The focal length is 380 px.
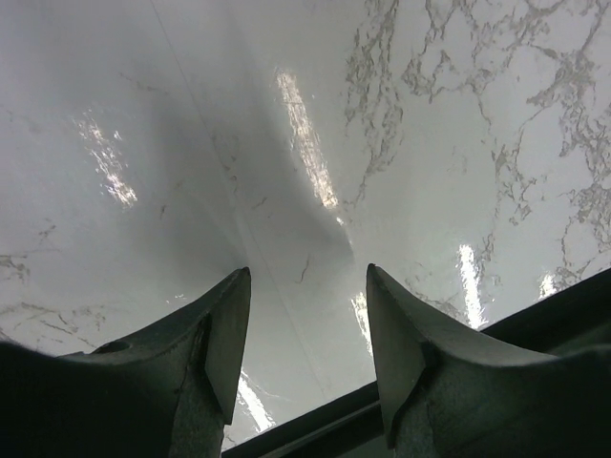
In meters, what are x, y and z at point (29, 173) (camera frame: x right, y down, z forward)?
(-0.090, -0.018, 0.118)

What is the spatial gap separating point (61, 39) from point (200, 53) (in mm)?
39

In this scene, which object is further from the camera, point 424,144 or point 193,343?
point 424,144

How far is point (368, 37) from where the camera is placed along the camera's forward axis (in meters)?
0.131

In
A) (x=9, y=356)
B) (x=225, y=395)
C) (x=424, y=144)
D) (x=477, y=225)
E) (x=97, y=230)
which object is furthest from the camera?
(x=477, y=225)

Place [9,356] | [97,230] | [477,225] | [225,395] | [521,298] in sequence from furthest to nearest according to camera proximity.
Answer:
[521,298]
[477,225]
[97,230]
[225,395]
[9,356]

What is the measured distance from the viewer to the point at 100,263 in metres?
0.135

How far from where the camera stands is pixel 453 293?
0.187 m

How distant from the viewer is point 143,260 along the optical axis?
0.455ft

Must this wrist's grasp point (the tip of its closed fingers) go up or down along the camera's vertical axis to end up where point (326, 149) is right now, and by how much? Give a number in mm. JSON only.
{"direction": "up", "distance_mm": 49}

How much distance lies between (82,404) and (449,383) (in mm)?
53

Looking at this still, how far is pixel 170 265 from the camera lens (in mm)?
142

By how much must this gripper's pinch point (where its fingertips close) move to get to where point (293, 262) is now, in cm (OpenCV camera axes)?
(-0.6, -0.5, 0.7)

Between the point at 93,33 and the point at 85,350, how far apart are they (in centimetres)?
11.4

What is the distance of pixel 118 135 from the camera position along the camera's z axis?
0.121 m

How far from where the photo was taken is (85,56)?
111mm

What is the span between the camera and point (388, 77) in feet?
0.453

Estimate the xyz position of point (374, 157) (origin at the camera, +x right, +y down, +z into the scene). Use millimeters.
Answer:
(25, -29, 148)

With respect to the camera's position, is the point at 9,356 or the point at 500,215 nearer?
the point at 9,356

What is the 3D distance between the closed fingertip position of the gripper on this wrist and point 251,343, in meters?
0.043

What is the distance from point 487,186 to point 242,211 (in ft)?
0.359

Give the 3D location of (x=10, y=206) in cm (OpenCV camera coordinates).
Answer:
(-9.8, -0.8, 12.0)

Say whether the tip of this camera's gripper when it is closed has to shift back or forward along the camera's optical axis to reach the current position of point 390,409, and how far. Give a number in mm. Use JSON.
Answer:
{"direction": "back", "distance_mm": 44}

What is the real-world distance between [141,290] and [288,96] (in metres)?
0.091

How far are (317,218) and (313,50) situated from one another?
0.062 metres

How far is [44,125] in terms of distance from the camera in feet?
0.376
